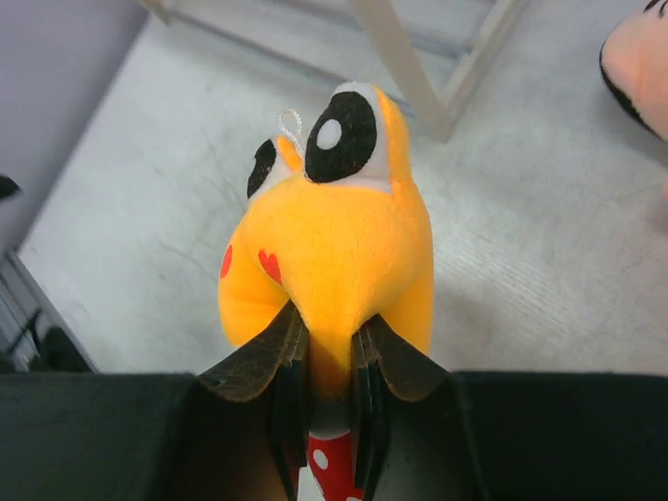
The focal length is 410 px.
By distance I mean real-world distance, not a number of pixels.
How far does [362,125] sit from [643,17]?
22.7 cm

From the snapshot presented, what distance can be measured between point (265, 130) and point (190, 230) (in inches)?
5.46

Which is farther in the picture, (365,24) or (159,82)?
(159,82)

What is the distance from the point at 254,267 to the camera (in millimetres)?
143

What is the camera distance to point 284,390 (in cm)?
6.8

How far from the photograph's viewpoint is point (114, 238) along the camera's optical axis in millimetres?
519

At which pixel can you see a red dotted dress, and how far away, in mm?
[332, 471], 133 mm

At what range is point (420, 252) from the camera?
125 mm

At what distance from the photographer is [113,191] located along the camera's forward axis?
1.772 ft

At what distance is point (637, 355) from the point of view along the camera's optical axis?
0.262 m

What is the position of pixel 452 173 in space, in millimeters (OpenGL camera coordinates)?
(100, 63, -341)

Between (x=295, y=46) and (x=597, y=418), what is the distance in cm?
48.1

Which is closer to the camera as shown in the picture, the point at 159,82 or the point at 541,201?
the point at 541,201

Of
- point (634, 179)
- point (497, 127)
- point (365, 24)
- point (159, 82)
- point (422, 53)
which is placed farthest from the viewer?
point (159, 82)

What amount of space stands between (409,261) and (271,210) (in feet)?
0.151

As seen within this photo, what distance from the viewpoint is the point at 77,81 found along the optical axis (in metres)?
0.584

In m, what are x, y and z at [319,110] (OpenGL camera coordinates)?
(-0.012, 0.141, -0.415)

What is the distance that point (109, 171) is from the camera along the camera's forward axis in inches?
21.77
